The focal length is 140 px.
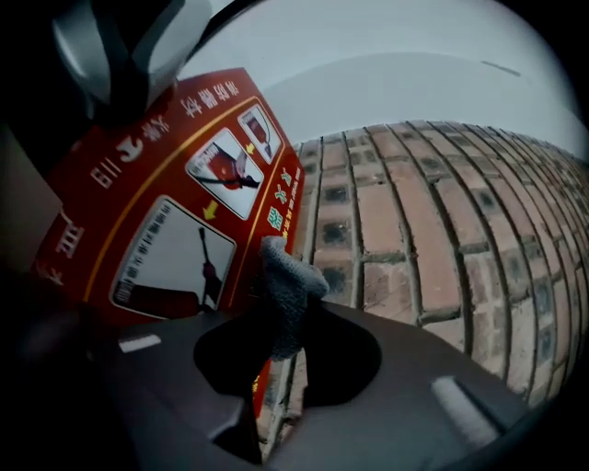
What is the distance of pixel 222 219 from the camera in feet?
0.301

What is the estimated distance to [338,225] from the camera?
0.598 ft

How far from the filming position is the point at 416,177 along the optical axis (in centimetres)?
16.4

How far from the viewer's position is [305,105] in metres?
0.285

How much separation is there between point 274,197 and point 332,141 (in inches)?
10.96

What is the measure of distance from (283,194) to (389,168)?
0.185 meters

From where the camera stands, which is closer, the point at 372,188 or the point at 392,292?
the point at 392,292

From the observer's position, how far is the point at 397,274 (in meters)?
0.121

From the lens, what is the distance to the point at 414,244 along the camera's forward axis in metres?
0.126

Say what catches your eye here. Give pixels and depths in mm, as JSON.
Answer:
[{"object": "cloth", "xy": [287, 292], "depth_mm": 86}]

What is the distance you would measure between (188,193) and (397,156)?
0.306 m

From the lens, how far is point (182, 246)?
0.066m

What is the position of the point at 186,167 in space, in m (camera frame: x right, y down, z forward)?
(-0.067, -0.040, 0.069)

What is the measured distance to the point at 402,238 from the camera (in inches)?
5.35

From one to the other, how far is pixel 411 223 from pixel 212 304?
0.215 m

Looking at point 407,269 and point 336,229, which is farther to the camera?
point 336,229

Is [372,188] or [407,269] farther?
[372,188]

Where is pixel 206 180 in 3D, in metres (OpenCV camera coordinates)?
(-0.060, -0.035, 0.082)
